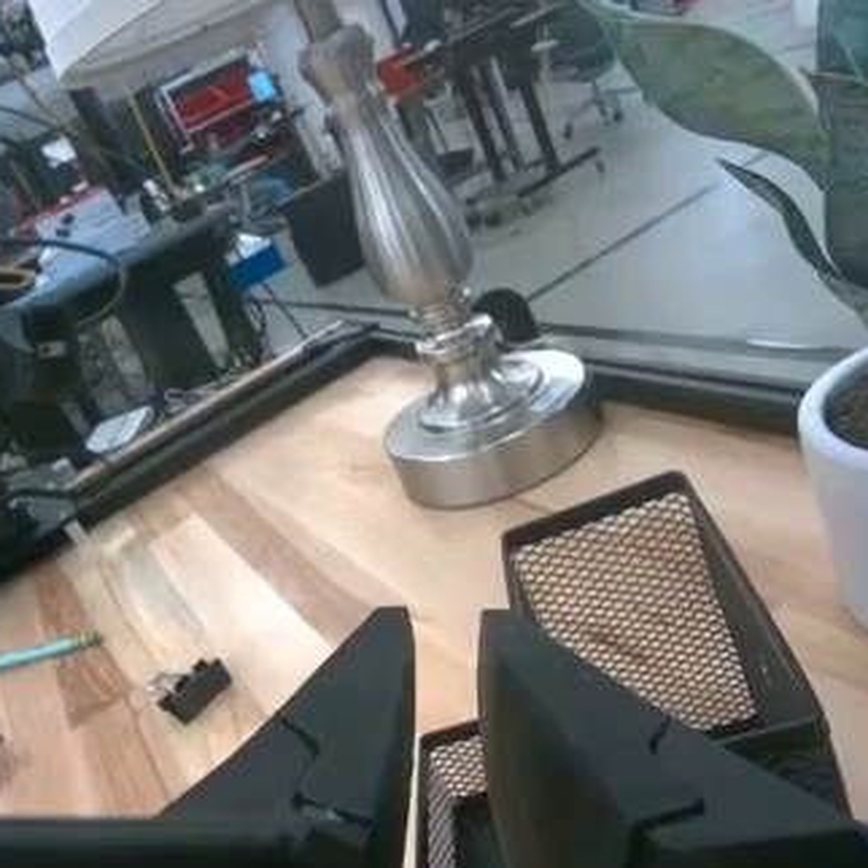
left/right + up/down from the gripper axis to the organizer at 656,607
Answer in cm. 7.5 right, then 6.4 down
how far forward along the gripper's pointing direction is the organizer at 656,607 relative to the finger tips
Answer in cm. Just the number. 12.7
